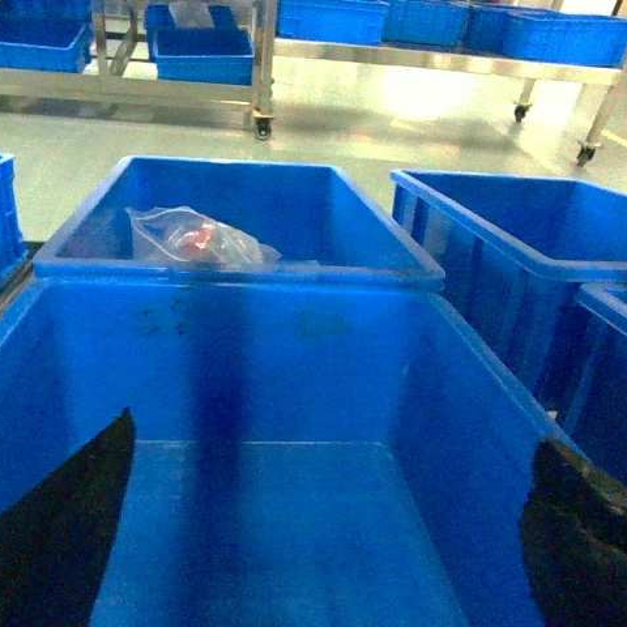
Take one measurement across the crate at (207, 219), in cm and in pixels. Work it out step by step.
True size ≈ 34.5 cm
Opposite edges: (74, 215), (400, 227)
Apparent size = √((400 − 74)² + (227 − 215)²) = 326 px
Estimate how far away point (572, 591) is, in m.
0.080
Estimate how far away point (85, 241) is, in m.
0.511
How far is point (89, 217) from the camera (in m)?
0.543
